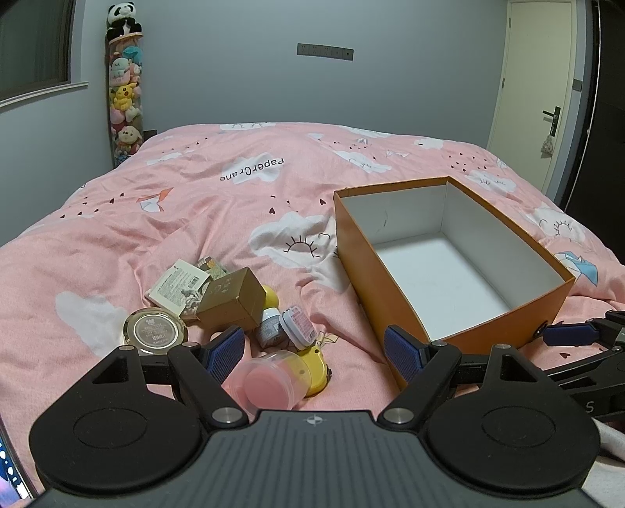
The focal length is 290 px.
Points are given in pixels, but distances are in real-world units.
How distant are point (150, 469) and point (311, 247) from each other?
1.417ft

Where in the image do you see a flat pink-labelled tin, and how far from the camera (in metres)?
[299, 327], 0.306 metres

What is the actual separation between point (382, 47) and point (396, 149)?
1.341 m

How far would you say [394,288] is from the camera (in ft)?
0.857

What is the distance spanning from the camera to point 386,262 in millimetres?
458

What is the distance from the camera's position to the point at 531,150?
174.7 centimetres

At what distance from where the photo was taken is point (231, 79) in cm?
176.3

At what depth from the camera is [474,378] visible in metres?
0.085

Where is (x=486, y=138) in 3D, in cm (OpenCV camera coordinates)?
(164.6, -116.3, 225.9)

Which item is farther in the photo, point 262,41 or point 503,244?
point 262,41

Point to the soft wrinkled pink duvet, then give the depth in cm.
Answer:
(195, 203), 50.5 cm

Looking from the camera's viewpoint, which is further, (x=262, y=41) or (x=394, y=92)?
(x=394, y=92)

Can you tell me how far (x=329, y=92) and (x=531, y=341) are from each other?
2148mm

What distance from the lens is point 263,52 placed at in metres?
1.683

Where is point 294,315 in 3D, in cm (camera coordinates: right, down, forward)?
(-2.1, 6.0, 31.6)

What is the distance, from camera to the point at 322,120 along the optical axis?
2.046 meters

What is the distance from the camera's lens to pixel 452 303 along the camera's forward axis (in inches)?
14.88

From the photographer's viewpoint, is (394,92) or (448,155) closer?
(448,155)

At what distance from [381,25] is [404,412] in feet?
8.061
